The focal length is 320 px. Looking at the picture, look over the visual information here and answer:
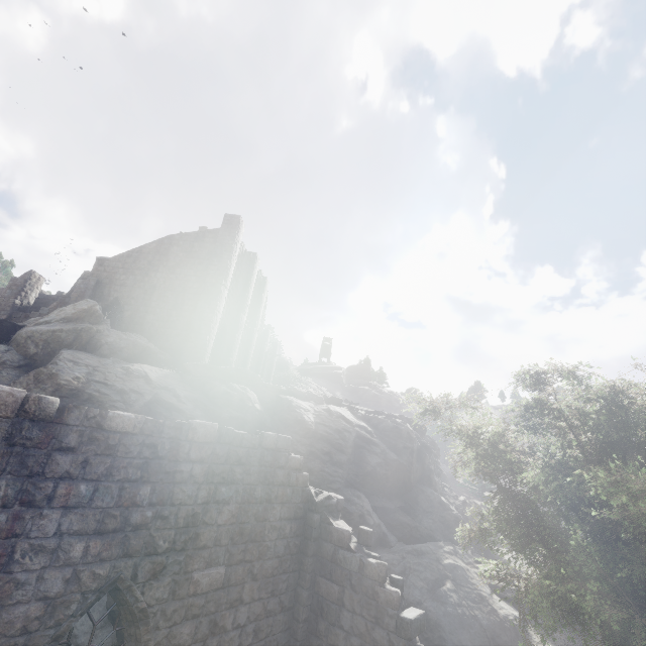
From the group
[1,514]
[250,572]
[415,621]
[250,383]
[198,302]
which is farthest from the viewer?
[198,302]

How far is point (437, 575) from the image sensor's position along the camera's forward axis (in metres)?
15.2

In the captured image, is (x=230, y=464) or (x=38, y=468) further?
(x=230, y=464)

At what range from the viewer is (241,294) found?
28.3m

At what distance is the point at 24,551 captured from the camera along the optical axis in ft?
16.1

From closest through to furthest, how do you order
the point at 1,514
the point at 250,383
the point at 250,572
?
the point at 1,514 → the point at 250,572 → the point at 250,383

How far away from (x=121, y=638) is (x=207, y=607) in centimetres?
598

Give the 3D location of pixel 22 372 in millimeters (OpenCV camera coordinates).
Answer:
(-13168, 2191, 14164)

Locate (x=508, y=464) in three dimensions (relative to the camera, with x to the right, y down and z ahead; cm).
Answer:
(573, 438, 998)

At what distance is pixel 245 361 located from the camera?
30609 mm

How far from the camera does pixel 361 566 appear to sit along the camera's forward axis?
817 centimetres

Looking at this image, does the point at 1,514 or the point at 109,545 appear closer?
the point at 1,514

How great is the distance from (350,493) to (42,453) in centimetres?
1414

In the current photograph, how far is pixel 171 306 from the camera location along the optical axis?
23.1 metres

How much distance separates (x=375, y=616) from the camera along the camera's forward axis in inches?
297

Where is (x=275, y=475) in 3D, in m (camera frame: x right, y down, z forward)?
(-1.28, 4.10, 8.66)

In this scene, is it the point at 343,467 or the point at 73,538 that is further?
the point at 343,467

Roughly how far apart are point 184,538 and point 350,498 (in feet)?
35.8

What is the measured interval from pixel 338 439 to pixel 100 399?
37.3 feet

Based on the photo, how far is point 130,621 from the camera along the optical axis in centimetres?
591

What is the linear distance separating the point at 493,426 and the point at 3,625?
37.1 ft

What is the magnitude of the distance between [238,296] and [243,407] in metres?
13.6

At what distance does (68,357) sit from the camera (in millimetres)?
13766
